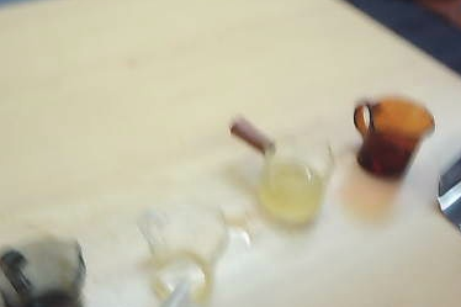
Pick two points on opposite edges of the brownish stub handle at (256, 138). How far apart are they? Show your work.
Actual span ≈ 4.4 cm
Edges: (232, 122), (271, 148)
Span in the image = √((271 - 232)² + (148 - 122)²) = 47 px
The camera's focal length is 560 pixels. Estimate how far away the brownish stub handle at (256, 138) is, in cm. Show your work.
Distance from the camera = focal length × actual span / span in the image = 560 × 4.4 / 47 = 52.4 cm
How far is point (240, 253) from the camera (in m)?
0.465
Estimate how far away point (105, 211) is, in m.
0.491
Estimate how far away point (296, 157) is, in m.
0.557
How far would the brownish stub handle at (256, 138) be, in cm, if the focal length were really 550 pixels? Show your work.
Distance from the camera = focal length × actual span / span in the image = 550 × 4.4 / 47 = 51.5 cm
